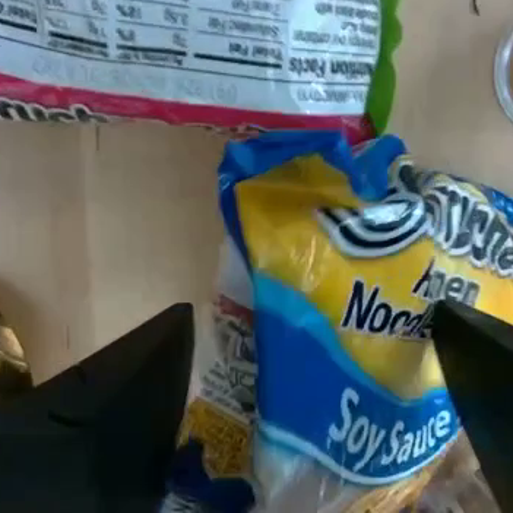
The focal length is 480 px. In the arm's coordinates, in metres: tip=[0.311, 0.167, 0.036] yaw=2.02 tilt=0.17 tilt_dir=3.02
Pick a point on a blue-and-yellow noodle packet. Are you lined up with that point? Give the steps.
Blue-and-yellow noodle packet: pixel (371, 236)
Spot straight below the gripper: (325, 328)
Gap right in the picture ≈ 0.005 m
Gap up in the picture ≈ 0.025 m
Picture right, in the arm's axes = (cos(yaw), sin(yaw)) = (cos(2.02), sin(2.02)) = (-0.434, 0.901)
Picture up, in the arm's axes = (-sin(yaw), cos(yaw)) = (-0.901, -0.434)
Move = gap right × picture right + gap up × picture up = 0.005 × (-0.434, 0.901) + 0.025 × (-0.901, -0.434) = (-0.025, -0.006) m
New position = tip + move = (0.311, 0.167) + (-0.025, -0.006) = (0.286, 0.161) m
Distance to move = √((-0.025)² + (-0.006)²) = 0.026 m
Lined up (within 0.02 m)? 0.026 ≥ 0.02, so no
